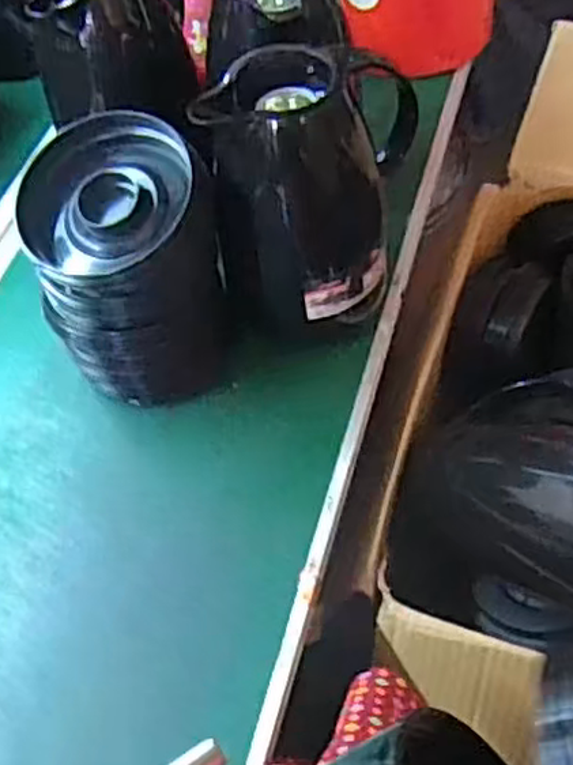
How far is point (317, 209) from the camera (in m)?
0.568
